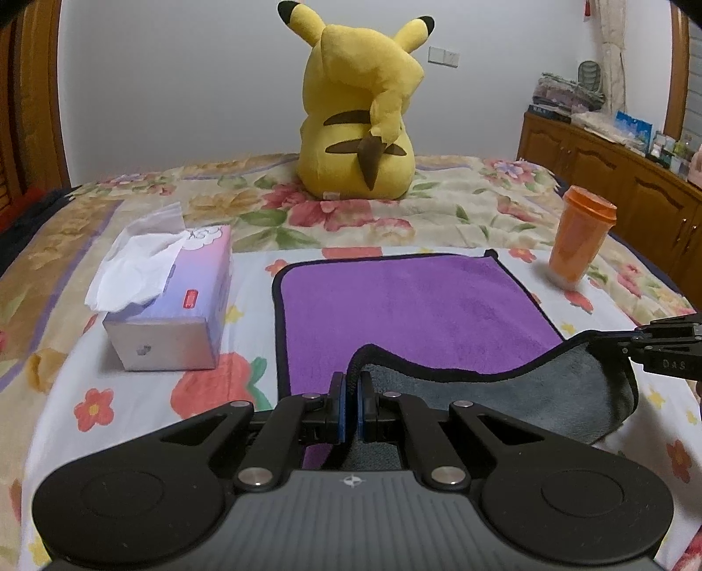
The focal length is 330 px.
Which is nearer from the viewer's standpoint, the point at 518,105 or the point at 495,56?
the point at 495,56

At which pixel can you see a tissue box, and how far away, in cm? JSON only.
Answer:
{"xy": [171, 303], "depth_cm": 21.0}

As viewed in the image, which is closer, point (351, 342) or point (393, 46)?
point (351, 342)

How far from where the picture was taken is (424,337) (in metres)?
0.284

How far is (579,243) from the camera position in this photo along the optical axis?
0.342m

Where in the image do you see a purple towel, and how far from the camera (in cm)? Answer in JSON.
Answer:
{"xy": [408, 308], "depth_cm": 31.5}

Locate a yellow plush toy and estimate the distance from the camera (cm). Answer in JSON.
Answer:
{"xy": [360, 119], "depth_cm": 51.2}

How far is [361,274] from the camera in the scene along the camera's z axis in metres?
0.354

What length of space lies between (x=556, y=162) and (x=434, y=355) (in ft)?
5.482

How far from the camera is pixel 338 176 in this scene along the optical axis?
544 millimetres

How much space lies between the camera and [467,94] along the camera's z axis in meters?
1.384

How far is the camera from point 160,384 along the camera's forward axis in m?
0.219

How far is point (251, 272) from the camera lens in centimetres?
35.2

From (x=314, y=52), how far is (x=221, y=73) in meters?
0.983

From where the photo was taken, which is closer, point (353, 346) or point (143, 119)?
point (353, 346)

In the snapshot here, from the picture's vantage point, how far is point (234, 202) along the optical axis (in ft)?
1.868

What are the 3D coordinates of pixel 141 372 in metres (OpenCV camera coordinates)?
(-0.177, 0.056, 0.224)

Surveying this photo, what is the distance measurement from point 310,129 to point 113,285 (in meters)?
0.493

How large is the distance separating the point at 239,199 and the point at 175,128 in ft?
3.449

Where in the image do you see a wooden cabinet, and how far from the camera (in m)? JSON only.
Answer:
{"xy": [614, 176], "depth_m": 1.015}

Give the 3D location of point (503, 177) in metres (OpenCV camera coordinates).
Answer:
(0.438, -0.374, 0.841)
